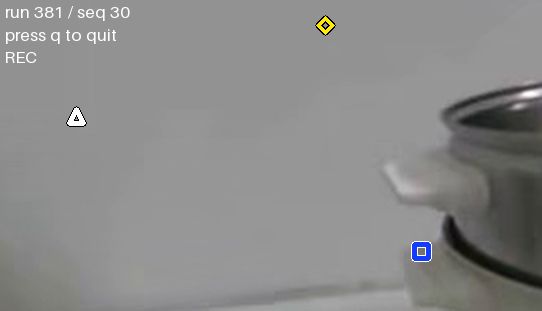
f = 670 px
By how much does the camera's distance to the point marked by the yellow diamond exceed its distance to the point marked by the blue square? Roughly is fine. 26 cm
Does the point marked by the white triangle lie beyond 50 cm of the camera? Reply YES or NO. YES
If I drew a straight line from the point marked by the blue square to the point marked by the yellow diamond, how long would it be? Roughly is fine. 32 cm
